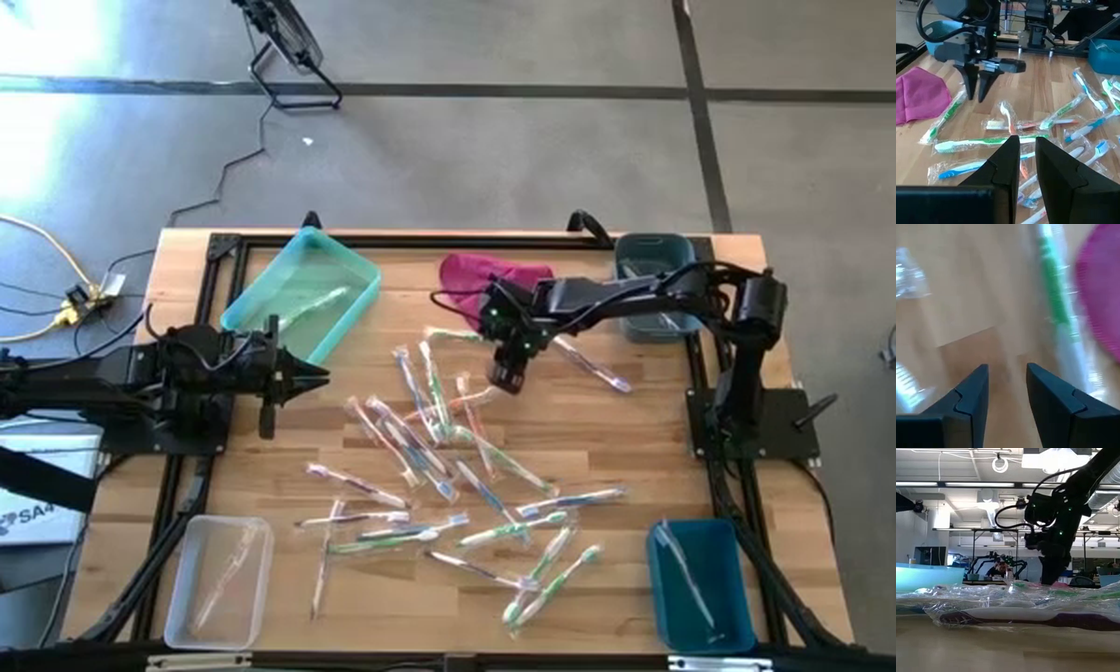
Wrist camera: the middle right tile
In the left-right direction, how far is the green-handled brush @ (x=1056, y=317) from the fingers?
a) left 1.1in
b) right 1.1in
b)
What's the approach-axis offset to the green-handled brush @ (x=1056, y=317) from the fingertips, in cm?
1.8cm
